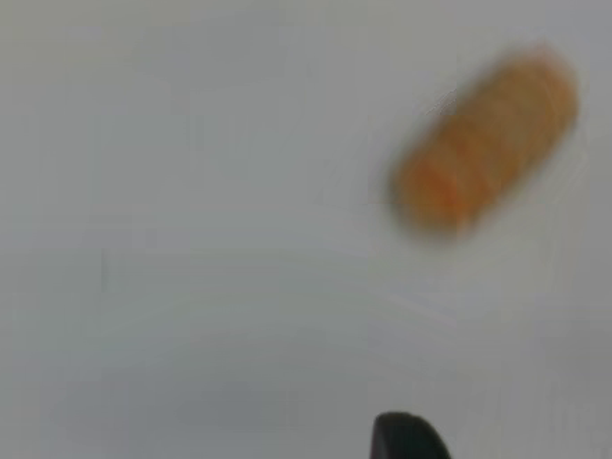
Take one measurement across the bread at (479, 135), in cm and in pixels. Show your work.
Real span ≈ 6.3 cm
Opposite edges: (451, 106), (522, 180)
Span in the image = √((522 - 451)² + (180 - 106)²) = 103 px
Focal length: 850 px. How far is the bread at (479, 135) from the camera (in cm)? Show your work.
Depth = focal length · real span / span in the image = 850 · 6.3 / 103 = 52.0 cm
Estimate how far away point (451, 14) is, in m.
0.619
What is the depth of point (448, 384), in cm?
47.3
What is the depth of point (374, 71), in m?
0.594
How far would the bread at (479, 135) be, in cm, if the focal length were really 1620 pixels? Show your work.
Depth = focal length · real span / span in the image = 1620 · 6.3 / 103 = 99.1 cm
